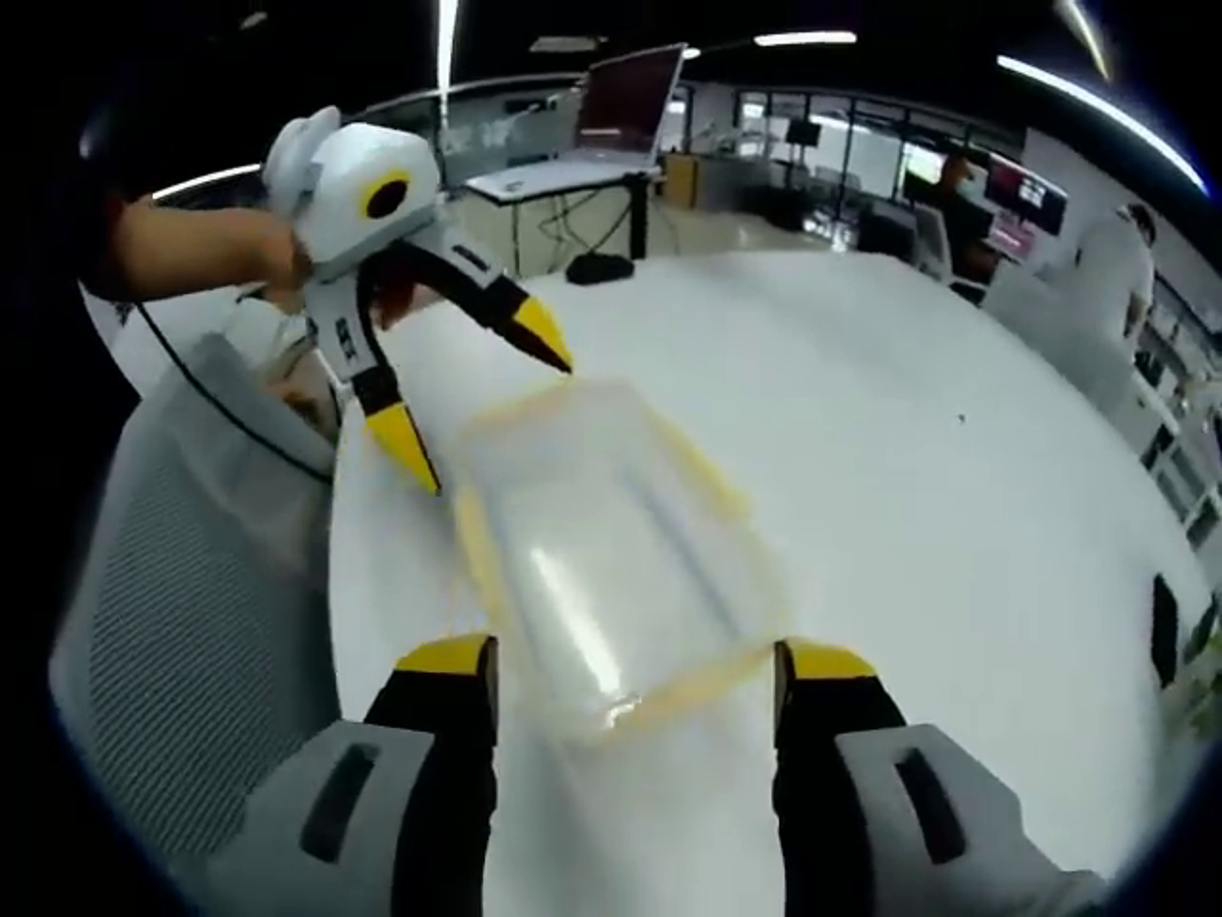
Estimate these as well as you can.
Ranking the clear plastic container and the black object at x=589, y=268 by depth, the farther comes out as the black object.
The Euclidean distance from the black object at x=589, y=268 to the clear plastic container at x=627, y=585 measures 45.1 cm.
